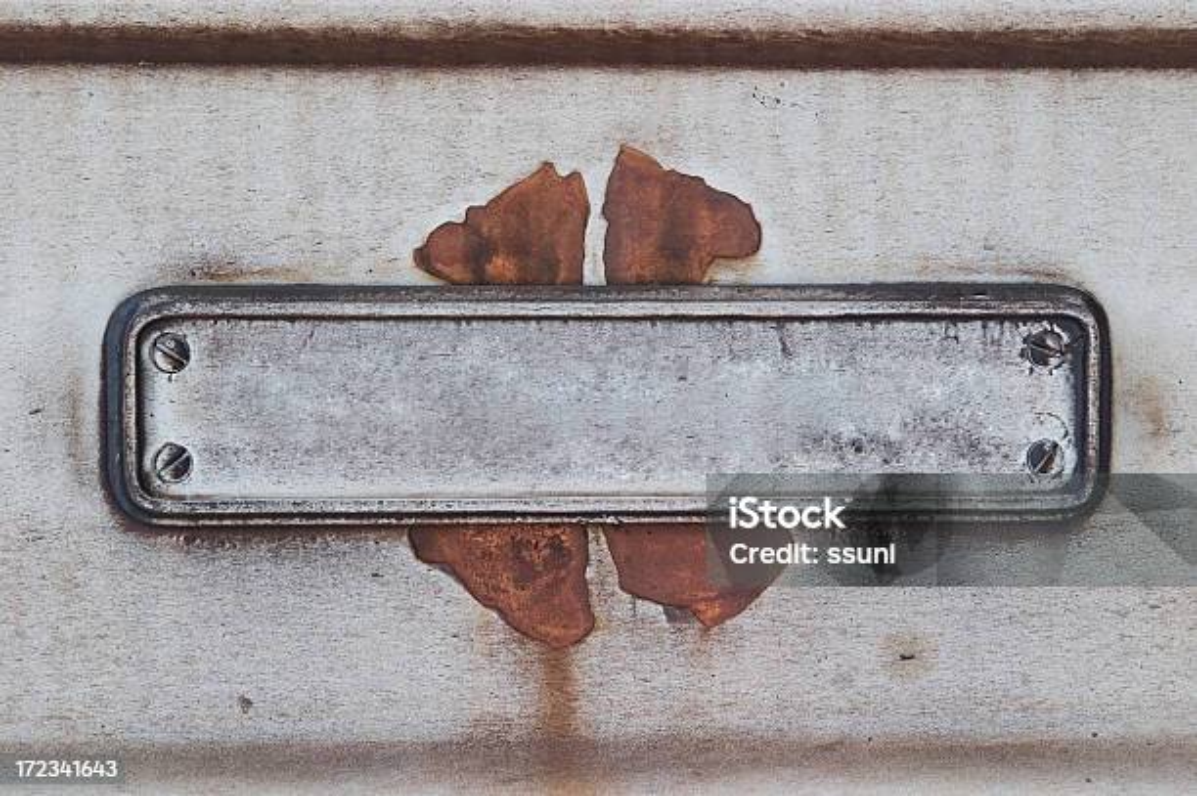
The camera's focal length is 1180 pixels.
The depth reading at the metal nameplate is 21.3 cm.
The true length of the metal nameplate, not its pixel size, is 17.8 cm.
